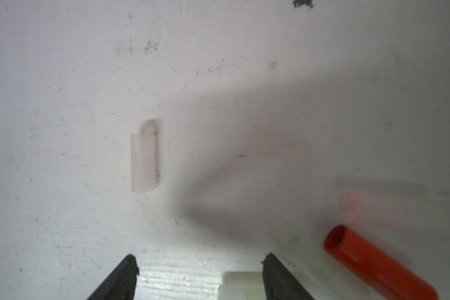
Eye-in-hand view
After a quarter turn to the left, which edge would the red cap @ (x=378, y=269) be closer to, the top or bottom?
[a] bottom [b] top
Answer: [b]
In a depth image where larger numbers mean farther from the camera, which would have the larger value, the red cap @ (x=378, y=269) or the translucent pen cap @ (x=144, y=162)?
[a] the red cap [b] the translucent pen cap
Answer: [b]
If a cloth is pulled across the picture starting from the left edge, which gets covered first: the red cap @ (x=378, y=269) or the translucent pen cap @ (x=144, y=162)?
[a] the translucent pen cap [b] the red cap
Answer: [a]
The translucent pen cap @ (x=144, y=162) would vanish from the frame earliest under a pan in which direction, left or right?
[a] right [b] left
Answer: [a]
